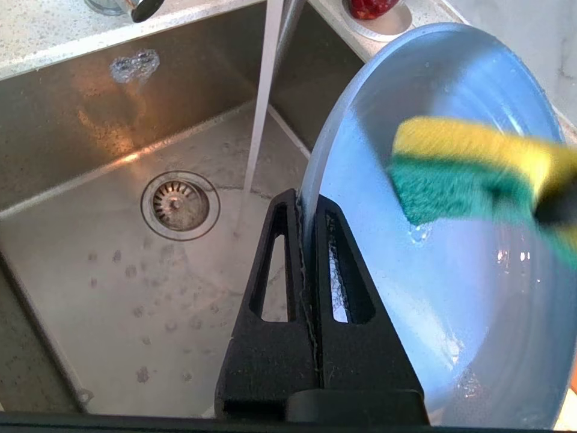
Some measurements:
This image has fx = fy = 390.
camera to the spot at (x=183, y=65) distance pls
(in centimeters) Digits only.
48.1
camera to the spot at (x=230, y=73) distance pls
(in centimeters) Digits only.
55.5
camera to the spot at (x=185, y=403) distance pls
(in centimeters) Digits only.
44.7
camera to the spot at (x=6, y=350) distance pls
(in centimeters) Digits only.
30.9
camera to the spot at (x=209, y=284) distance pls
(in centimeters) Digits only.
51.3
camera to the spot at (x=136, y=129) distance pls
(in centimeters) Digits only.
51.9
